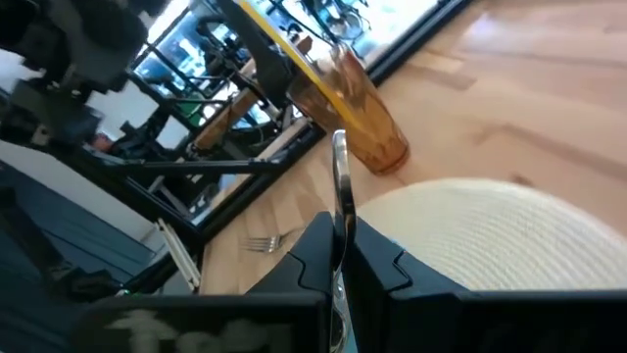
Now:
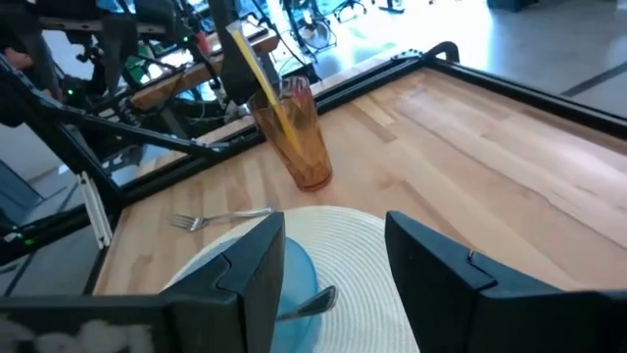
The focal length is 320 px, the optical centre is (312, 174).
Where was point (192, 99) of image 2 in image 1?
[248, 126]
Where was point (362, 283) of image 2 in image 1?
[495, 270]
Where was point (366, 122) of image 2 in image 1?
[430, 76]
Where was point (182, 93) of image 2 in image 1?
[238, 123]
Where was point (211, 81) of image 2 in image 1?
[259, 103]
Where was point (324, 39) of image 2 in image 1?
[357, 28]
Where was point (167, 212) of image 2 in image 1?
[243, 238]
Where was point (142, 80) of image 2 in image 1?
[200, 123]
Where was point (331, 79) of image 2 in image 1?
[374, 52]
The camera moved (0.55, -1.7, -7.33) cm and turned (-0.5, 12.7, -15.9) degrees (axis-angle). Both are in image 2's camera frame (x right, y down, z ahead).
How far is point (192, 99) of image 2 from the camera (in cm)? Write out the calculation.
In image 1: (248, 126)
Lens distortion: small
Corrected for the turn = (248, 126) rotated by (0.5, -12.7, 15.9) degrees = (188, 93)
Shift in y = 93 - 99 = -6 px, too small to triangulate
Estimated depth ≈ 165.5 cm
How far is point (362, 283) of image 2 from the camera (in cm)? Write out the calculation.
In image 1: (495, 270)
Lens distortion: small
Corrected for the turn = (495, 270) rotated by (0.5, -12.7, 15.9) degrees = (382, 292)
Shift in x = 382 - 362 = 20 px
Pixels from centre = 382 - 312 = 70 px
Depth = (focal length · move right - pixels from centre · move ahead) / shift = (320 · 0.55 - 70 · (-7.33)) / 20 = (176 - (-513.1)) / 20 = 689.1 / 20 = 34.5 cm
